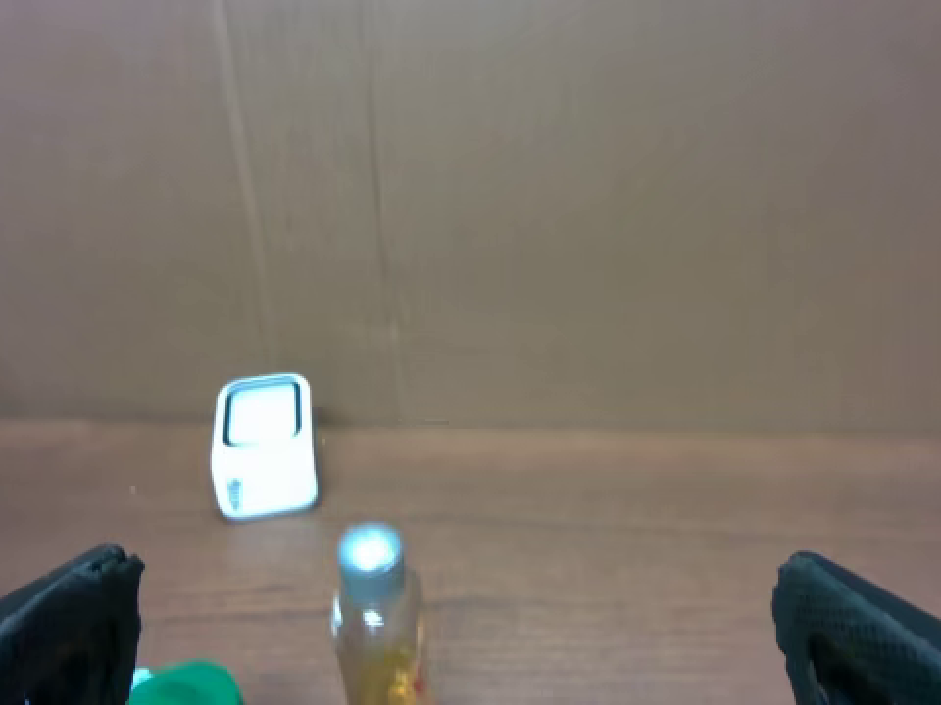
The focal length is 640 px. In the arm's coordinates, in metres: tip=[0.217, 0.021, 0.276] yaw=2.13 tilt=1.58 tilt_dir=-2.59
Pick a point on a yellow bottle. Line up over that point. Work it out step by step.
Yellow bottle: pixel (375, 615)
Spot straight below the gripper: below the picture
Offset right in the picture ≈ -0.054 m
Offset up in the picture ≈ 0.149 m
Picture right, in the arm's axes = (cos(yaw), sin(yaw)) = (cos(2.13), sin(2.13)) = (-0.531, 0.848)
Picture up, in the arm's axes = (-sin(yaw), cos(yaw)) = (-0.848, -0.531)
Move = offset right × picture right + offset up × picture up = -0.054 × (-0.531, 0.848) + 0.149 × (-0.848, -0.531) = (-0.098, -0.125) m
Target = tip + move = (0.217, 0.021) + (-0.098, -0.125) = (0.119, -0.104) m
Length of the move = √((-0.098)² + (-0.125)²) = 0.159 m
Lined up to begin with (within 0.02 m)? 0.159 ≥ 0.02, so no
